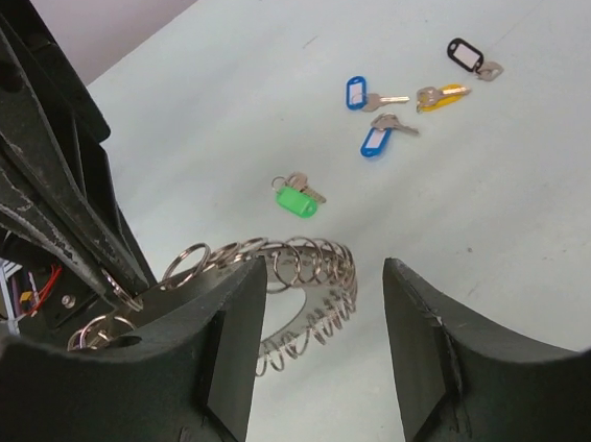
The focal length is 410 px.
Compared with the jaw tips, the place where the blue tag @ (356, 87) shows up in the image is higher.
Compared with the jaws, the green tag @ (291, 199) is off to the left.
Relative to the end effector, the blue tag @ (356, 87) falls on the right.
